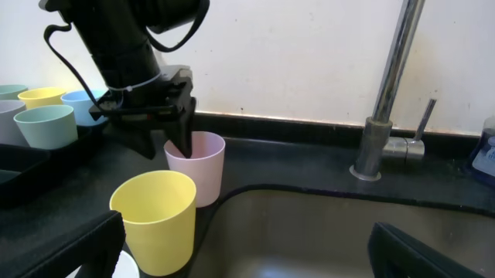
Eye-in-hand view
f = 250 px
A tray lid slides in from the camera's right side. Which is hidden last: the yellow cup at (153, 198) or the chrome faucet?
the yellow cup

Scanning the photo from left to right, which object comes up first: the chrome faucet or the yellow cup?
the yellow cup

